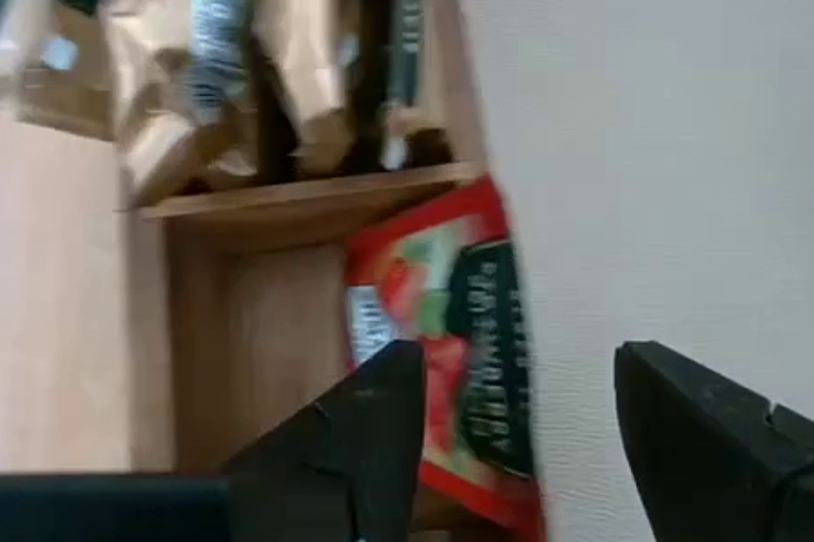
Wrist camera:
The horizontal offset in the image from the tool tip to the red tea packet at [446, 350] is 1.4 cm left.
